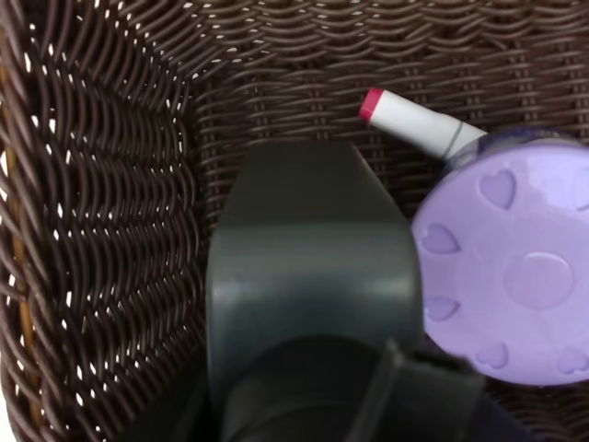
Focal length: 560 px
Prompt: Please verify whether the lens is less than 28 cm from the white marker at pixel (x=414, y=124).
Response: Yes

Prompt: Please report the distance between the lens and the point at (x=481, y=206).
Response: ~16.3 cm

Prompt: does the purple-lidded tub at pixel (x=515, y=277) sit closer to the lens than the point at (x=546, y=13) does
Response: Yes

